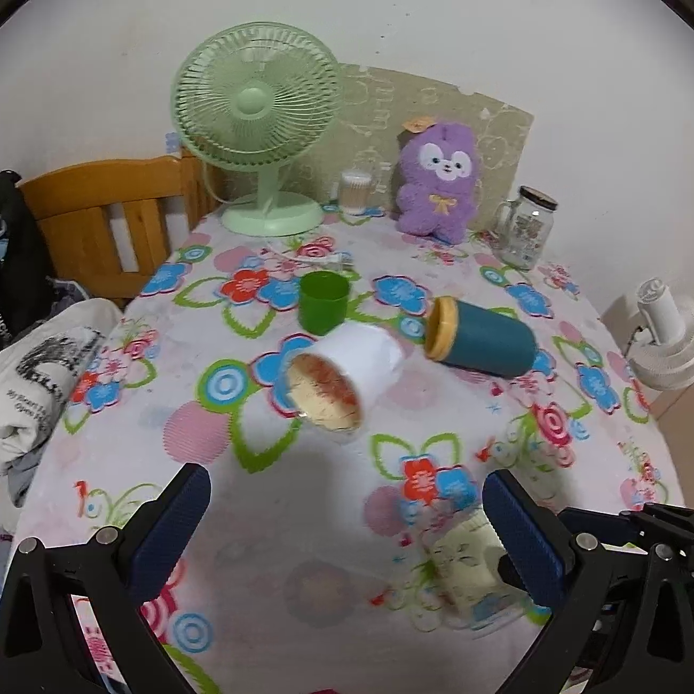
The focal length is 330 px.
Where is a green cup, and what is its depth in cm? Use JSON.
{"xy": [324, 302], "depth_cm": 29.4}
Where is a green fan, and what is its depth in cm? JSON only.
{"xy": [259, 128], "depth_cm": 30.5}
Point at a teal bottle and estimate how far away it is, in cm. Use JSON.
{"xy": [483, 342], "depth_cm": 28.4}
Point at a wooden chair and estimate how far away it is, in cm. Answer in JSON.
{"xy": [83, 238], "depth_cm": 55.9}
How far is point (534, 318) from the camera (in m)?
0.405
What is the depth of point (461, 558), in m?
0.153
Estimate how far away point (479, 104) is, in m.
0.401
